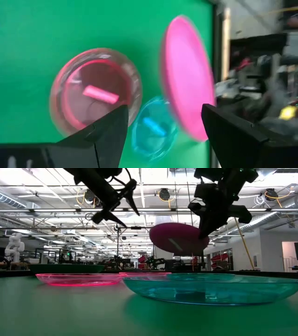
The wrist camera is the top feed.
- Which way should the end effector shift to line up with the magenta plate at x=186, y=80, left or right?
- right
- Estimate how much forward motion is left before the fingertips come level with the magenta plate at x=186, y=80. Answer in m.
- 0.150 m
